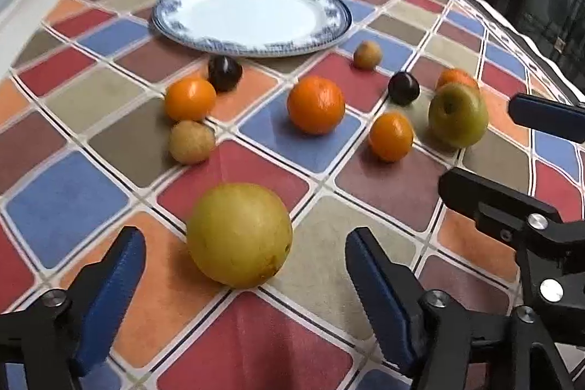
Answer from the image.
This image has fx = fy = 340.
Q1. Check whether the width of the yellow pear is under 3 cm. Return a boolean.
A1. false

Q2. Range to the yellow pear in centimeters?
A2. 13.2 cm

